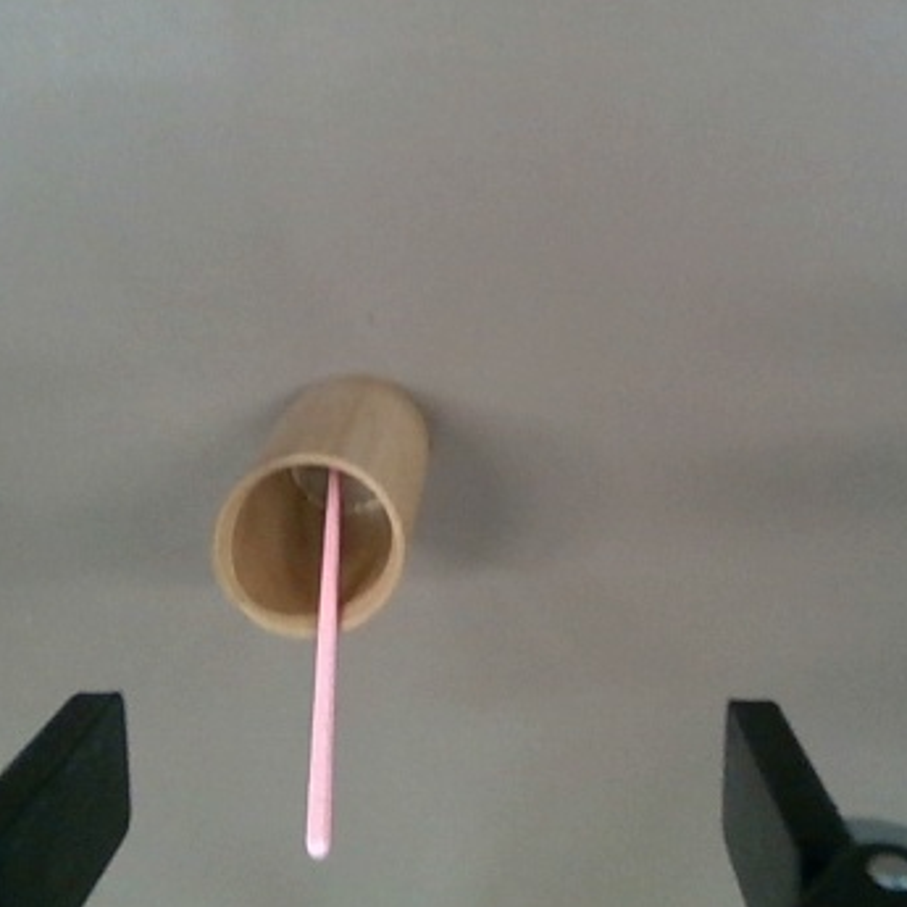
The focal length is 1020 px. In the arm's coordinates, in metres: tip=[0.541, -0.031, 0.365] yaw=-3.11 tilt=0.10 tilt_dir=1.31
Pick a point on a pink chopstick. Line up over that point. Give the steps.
Pink chopstick: pixel (319, 811)
Going straight down, the gripper lands at: (496, 317)
Error right in the image: about -0.062 m
Error up in the image: about -0.150 m
Image right, in the arm's axes = (cos(yaw), sin(yaw)) = (cos(-3.11), sin(-3.11)) = (-1.000, -0.032)
Image up, in the arm's axes = (-sin(yaw), cos(yaw)) = (0.032, -1.000)
Move = error right * image right + error up * image up = -0.062 * (-1.000, -0.032) + (-0.150) * (0.032, -1.000) = (0.057, 0.152) m
Target = tip + move = (0.541, -0.031) + (0.057, 0.152) = (0.598, 0.121) m
Length of the move = sqrt(0.057^2 + 0.152^2) = 0.162 m
Lined up before moving (within 0.02 m)? 0.162 >= 0.02, so no
